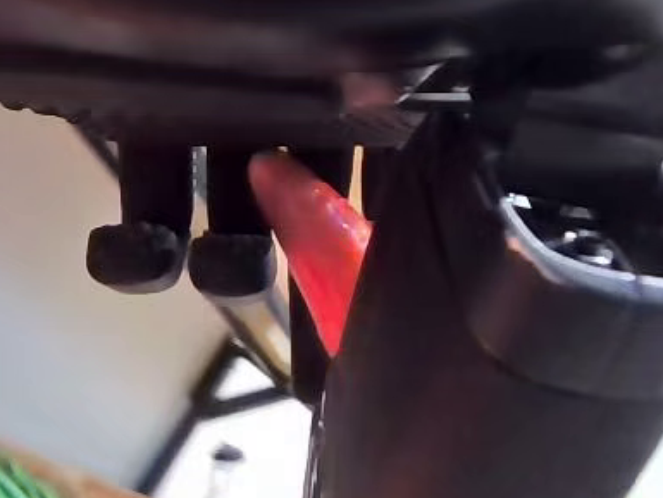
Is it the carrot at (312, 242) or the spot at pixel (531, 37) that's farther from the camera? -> The carrot at (312, 242).
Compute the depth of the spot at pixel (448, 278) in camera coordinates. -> Around 2.1 in.
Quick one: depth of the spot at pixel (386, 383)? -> Around 2.4 in.
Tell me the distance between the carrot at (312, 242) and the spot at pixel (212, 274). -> Around 2.2 in.
